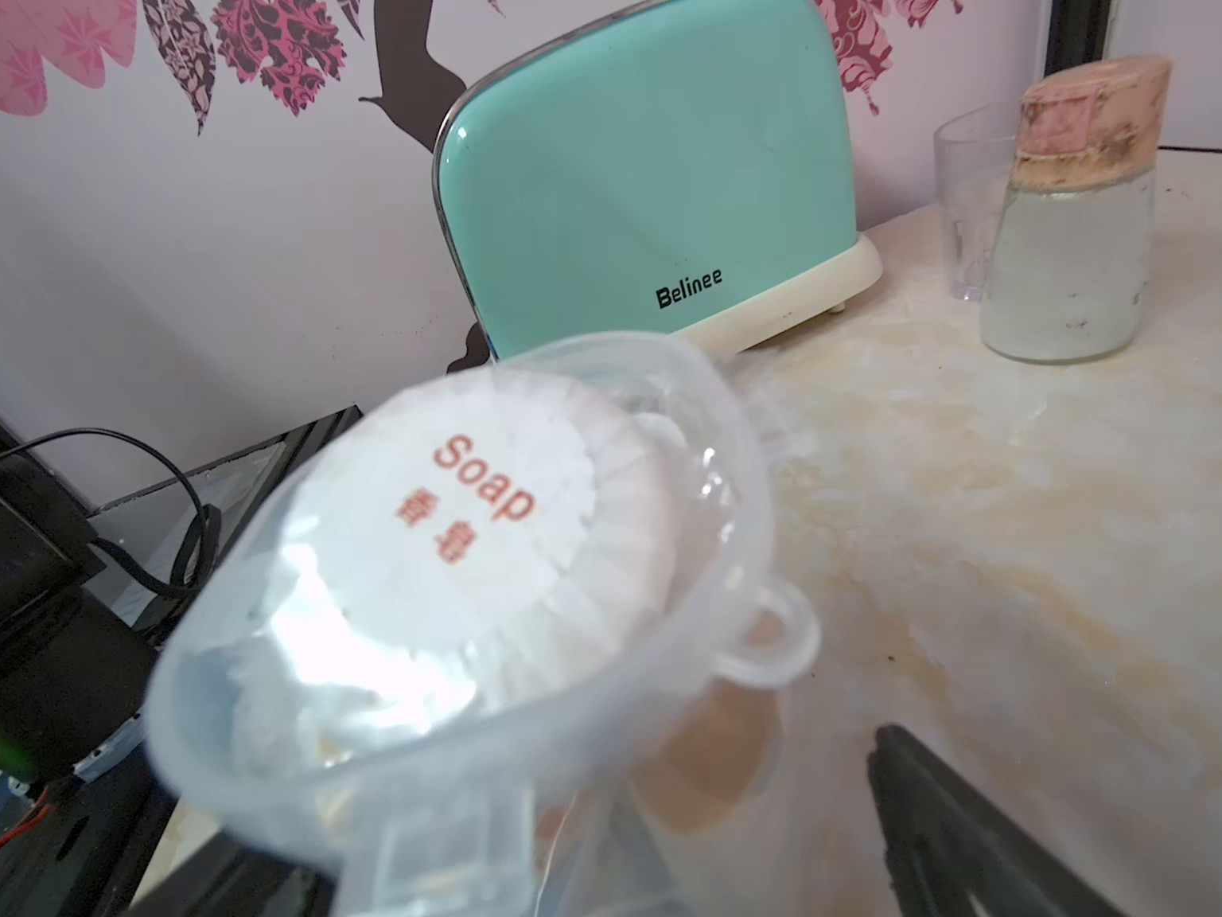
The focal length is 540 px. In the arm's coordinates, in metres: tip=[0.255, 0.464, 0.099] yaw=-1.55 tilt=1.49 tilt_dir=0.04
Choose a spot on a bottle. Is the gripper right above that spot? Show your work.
Bottle: at (1076, 227)
Spot straight below the gripper: (617, 764)
Offset right in the picture ≈ 0.209 m
Offset up in the picture ≈ 0.199 m
Picture right, in the arm's axes = (cos(yaw), sin(yaw)) = (cos(-1.55), sin(-1.55)) = (0.021, -1.000)
Picture up, in the arm's axes = (-sin(yaw), cos(yaw)) = (1.000, 0.021)
Move = offset right × picture right + offset up × picture up = 0.209 × (0.021, -1.000) + 0.199 × (1.000, 0.021) = (0.203, -0.205) m
Goal = tip + move = (0.255, 0.464) + (0.203, -0.205) = (0.458, 0.259) m
Distance to move = √(0.203² + (-0.205)²) = 0.289 m
Lined up (within 0.02 m)? 0.289 ≥ 0.02, so no
